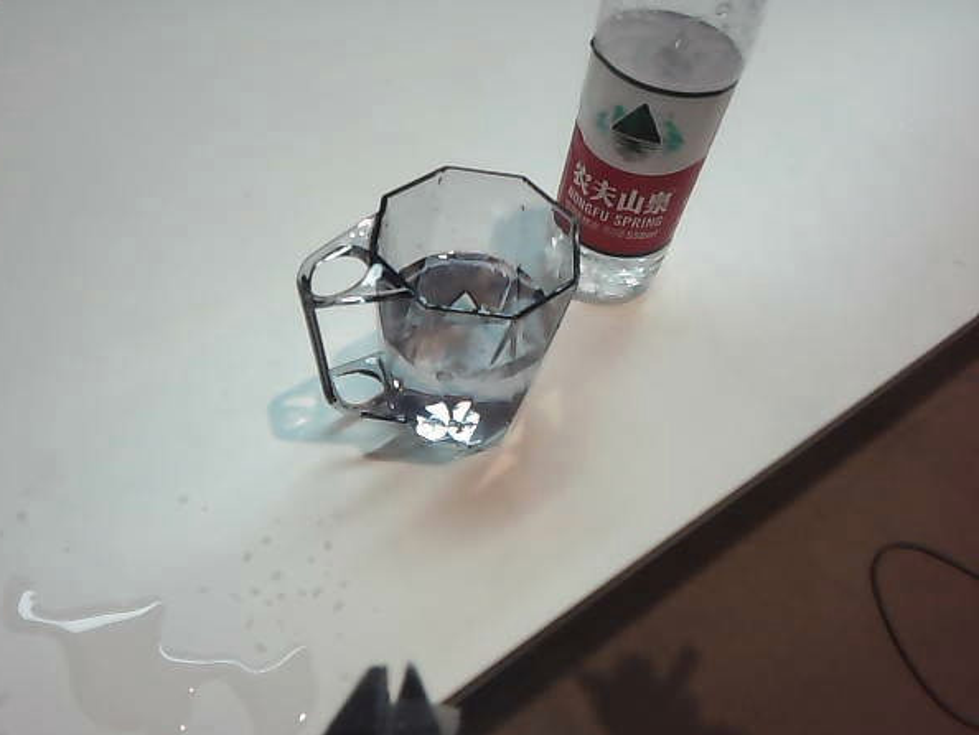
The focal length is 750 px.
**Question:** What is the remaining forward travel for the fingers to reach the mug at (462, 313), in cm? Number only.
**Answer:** 18.2

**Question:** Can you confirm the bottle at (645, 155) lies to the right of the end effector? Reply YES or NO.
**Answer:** YES

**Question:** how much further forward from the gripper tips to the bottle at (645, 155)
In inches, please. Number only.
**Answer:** 11.2

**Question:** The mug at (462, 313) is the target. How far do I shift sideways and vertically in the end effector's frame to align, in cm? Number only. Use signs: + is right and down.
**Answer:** 0.6, 2.3

